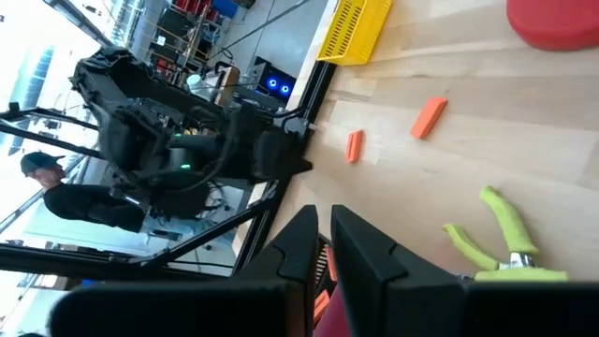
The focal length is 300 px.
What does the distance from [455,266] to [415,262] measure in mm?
294

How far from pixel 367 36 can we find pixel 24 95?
5111 mm

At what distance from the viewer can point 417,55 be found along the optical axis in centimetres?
45.6

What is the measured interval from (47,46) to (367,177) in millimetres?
5253

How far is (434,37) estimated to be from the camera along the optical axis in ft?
1.437

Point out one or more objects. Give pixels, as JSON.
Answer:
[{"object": "person", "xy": [47, 178]}]

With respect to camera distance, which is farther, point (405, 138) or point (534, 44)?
point (405, 138)

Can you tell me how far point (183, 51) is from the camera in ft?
17.010

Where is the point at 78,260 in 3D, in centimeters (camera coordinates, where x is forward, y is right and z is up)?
(56.7, -41.4, -17.7)

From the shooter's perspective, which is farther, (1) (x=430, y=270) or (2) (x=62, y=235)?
(2) (x=62, y=235)

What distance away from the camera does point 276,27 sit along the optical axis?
4.189 m

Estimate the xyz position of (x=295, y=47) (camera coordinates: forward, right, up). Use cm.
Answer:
(335.2, -3.3, 131.8)

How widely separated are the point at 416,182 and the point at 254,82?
2440 mm

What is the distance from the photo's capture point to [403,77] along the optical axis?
0.470 metres

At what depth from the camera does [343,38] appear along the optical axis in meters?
0.631

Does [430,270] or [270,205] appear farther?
[270,205]

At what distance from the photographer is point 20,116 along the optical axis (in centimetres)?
196.8

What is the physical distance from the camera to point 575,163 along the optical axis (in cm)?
25.3
